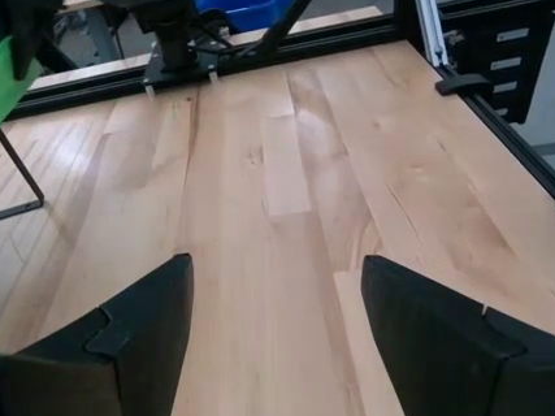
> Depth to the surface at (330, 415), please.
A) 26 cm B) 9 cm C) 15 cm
A
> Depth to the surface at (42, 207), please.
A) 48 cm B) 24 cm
A
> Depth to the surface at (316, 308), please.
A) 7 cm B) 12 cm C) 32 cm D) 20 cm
C
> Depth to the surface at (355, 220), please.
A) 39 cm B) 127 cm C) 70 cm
A
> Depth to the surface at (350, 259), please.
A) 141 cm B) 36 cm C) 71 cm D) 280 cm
B
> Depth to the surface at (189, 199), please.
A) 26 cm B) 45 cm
B
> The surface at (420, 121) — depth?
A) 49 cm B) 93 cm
A
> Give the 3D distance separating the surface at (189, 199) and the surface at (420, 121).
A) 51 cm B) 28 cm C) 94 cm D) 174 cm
B
